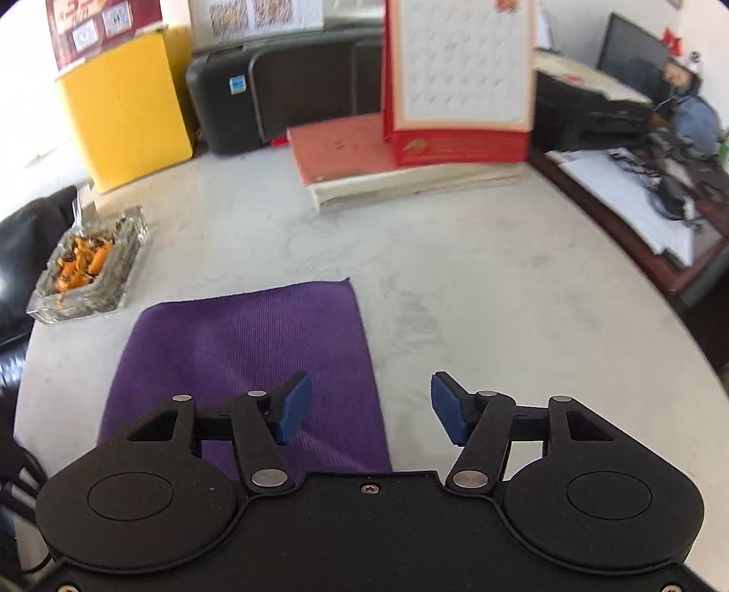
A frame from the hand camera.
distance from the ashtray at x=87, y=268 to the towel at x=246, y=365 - 24 centimeters.
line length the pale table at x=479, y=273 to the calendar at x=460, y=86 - 20 centimeters.
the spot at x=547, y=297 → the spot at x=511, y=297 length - 4 centimeters.
